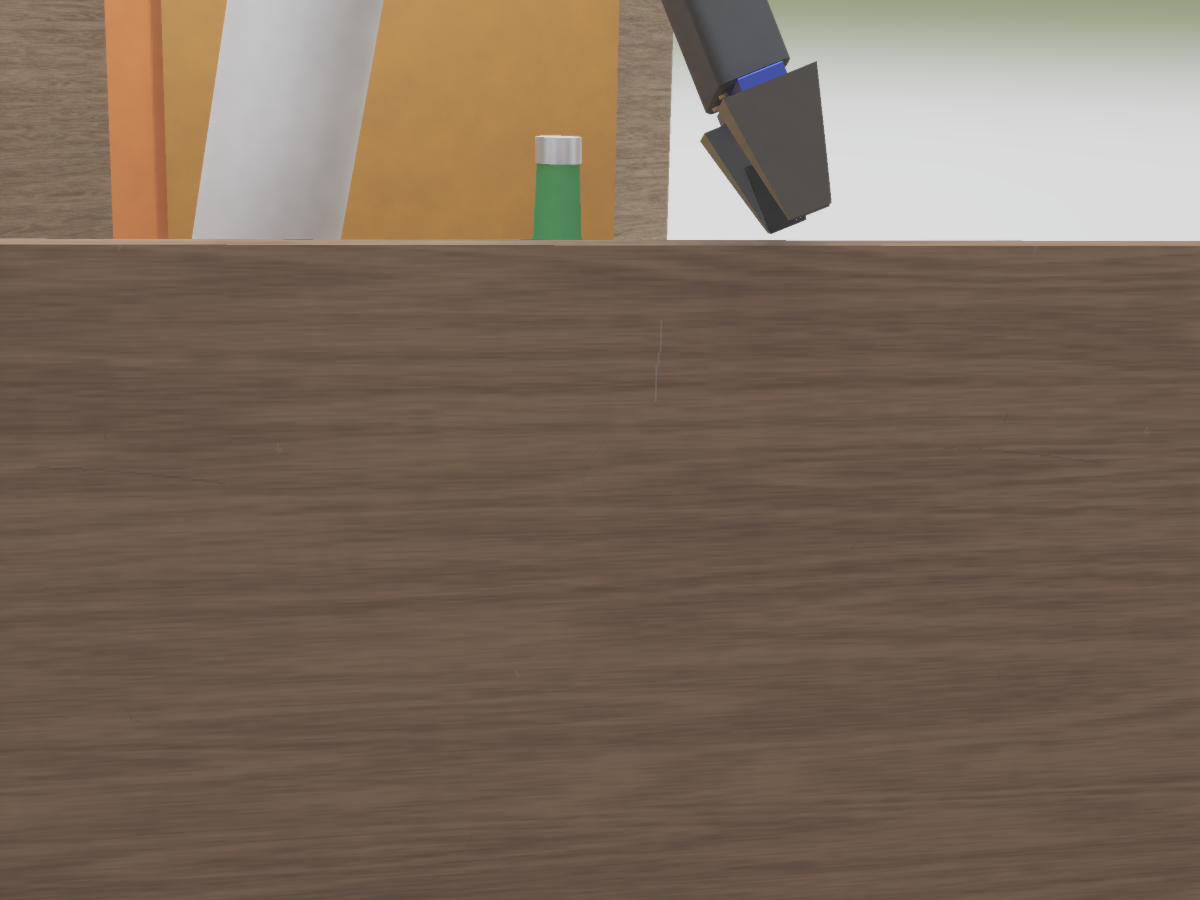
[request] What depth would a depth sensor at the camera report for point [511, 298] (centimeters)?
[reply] 67.4
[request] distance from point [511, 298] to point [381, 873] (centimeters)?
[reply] 23.7
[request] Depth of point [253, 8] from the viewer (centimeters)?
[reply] 78.4
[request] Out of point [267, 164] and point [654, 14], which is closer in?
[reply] point [267, 164]
